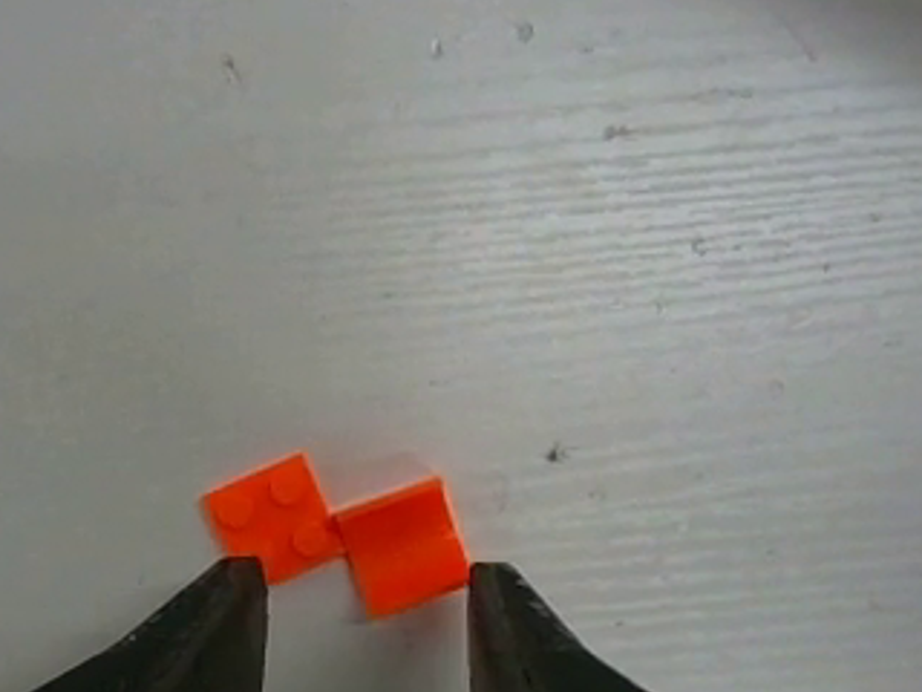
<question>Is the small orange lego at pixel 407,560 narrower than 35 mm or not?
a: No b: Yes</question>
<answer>b: Yes</answer>
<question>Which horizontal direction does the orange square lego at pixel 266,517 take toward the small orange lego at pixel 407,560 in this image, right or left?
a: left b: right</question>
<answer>b: right</answer>
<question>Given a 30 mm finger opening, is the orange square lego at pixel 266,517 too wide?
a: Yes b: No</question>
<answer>b: No</answer>
